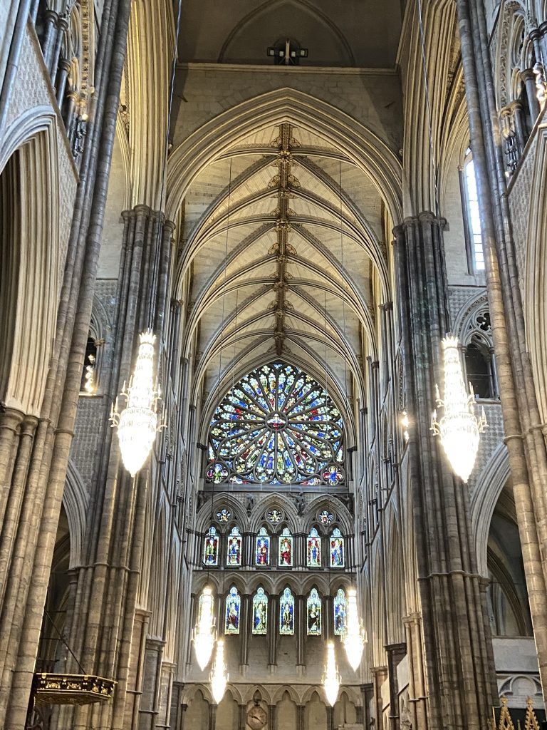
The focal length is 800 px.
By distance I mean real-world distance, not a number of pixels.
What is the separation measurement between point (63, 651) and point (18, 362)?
10993 mm

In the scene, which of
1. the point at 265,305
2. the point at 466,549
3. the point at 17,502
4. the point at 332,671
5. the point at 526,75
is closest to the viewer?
the point at 17,502

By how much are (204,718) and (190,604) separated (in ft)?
13.1

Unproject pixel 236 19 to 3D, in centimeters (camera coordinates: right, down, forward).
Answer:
(-105, -966, 2253)

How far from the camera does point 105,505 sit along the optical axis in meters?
15.7

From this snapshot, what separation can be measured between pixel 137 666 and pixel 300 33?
17266mm

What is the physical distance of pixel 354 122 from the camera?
71.4 ft

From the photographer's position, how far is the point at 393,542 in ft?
75.4

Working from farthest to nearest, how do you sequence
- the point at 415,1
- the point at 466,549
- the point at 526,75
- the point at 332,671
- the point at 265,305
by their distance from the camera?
the point at 265,305
the point at 332,671
the point at 415,1
the point at 466,549
the point at 526,75

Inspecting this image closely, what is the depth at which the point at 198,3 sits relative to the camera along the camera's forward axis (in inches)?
869

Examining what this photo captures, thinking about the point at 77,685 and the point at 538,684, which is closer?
the point at 77,685

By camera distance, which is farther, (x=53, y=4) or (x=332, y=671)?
(x=332, y=671)

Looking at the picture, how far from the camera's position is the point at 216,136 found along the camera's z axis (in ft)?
70.9

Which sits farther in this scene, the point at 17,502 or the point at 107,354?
the point at 107,354

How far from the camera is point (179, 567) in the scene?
27.6 m

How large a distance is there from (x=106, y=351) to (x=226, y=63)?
31.6 feet

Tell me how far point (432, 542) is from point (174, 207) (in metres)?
10.5

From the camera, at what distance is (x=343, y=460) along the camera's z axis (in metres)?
33.7

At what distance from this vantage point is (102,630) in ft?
48.0

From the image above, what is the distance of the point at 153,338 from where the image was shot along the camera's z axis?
12.0 meters

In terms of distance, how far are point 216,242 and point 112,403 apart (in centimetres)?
1217

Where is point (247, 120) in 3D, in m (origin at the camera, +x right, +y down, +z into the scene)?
(-0.71, -6.64, 21.86)

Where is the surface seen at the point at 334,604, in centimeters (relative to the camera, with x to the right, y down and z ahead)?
(233, 918, 3083)
